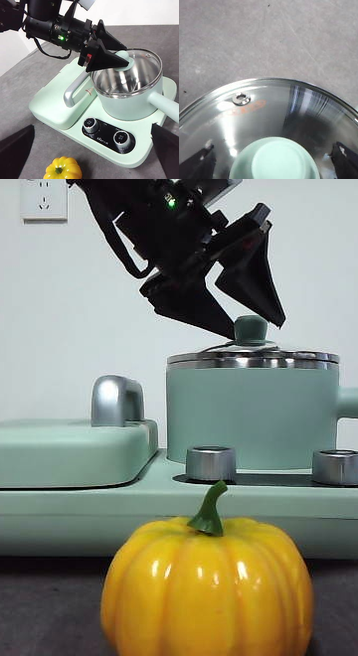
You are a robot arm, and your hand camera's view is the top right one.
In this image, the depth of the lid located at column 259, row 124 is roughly 184 mm.
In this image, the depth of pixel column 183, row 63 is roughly 370 mm.
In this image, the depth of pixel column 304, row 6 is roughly 456 mm.
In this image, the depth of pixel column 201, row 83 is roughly 353 mm.
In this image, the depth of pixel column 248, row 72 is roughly 368 mm.
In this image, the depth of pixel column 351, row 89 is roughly 362 mm.
